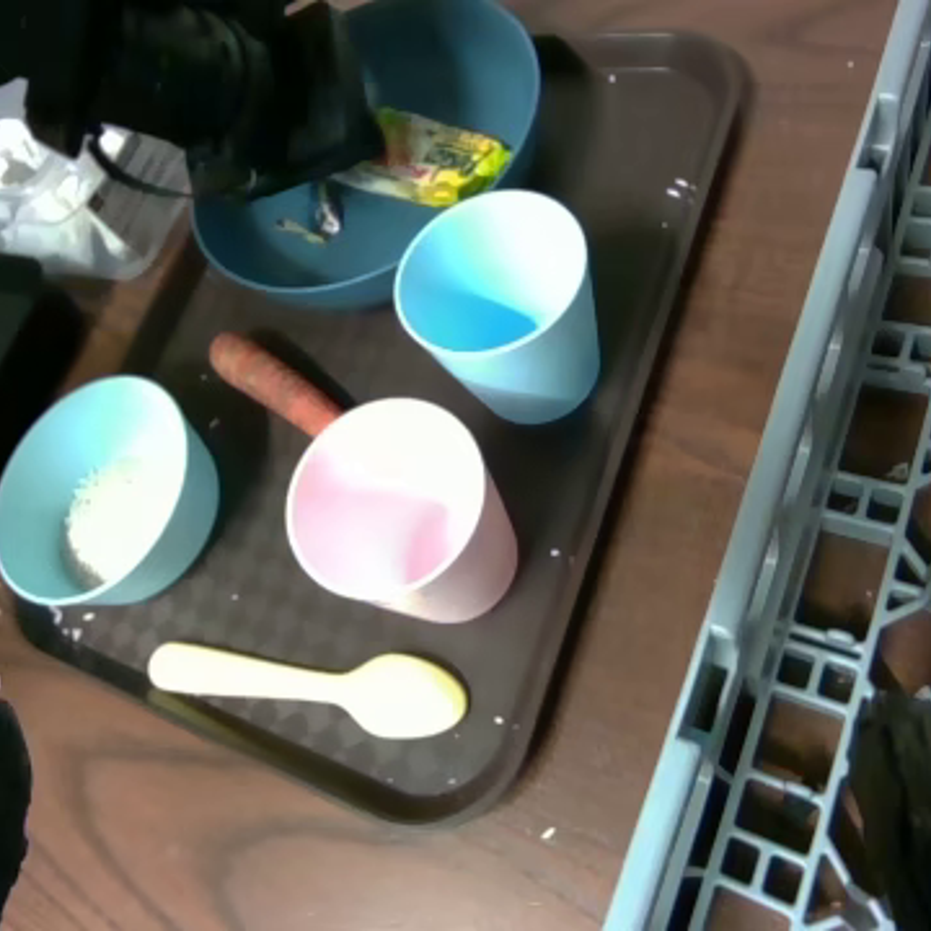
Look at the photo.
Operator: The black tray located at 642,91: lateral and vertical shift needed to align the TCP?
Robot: 11.2 cm to the right; 6.6 cm up
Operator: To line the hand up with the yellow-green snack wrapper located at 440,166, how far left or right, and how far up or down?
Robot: 0.6 cm to the right; 3.0 cm up
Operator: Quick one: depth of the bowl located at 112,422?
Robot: 44.4 cm
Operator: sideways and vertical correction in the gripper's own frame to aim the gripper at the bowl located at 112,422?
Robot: 16.7 cm to the left; 9.4 cm down
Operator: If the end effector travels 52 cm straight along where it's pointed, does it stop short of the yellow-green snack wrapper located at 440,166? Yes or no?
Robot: no
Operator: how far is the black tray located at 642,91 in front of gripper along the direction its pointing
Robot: 40.8 cm
